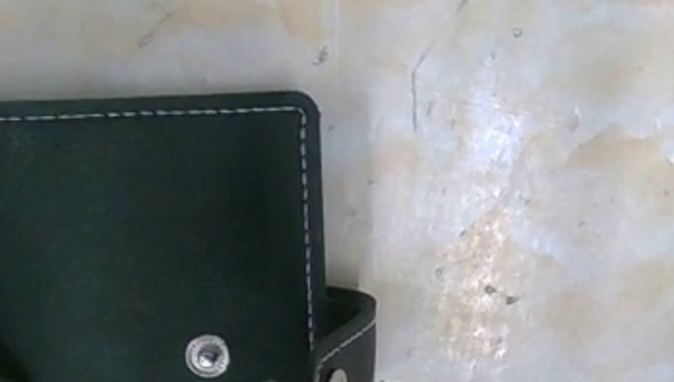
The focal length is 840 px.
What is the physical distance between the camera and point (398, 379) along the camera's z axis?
7.58 inches

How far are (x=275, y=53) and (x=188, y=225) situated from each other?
42 millimetres

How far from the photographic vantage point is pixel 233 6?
0.180 m

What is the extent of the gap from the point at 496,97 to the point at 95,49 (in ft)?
0.281

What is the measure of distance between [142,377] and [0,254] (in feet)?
0.123

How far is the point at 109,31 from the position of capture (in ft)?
0.587

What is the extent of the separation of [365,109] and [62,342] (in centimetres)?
8.0

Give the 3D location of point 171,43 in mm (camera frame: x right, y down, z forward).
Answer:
(-34, -30, 180)

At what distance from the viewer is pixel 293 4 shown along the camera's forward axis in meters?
0.180

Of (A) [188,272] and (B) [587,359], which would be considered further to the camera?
(B) [587,359]

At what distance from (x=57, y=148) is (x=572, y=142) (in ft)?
0.358

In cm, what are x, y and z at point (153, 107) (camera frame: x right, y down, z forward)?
(-3.5, -1.6, 16.6)

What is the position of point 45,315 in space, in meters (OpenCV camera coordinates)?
(-0.060, 0.025, 0.171)

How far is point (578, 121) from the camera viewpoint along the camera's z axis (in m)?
0.187

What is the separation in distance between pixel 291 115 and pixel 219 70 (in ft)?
0.082

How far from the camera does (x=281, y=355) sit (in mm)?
171

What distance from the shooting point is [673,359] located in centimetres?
19.6

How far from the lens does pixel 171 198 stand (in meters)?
0.167

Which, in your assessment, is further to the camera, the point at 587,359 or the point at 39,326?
the point at 587,359

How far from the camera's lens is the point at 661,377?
0.196m
